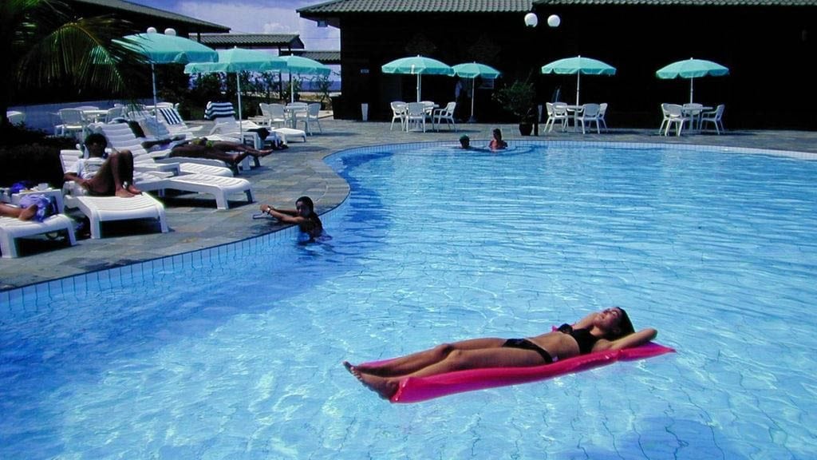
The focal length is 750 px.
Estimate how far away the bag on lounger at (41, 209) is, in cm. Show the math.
Edge pixels: (20, 205), (56, 205)
Real span ≈ 31.1 cm
Span in the image = 56 - 20 = 36 px
Distance = focal length · real span / span in the image = 750 · 31.1 / 36 = 647.9 cm
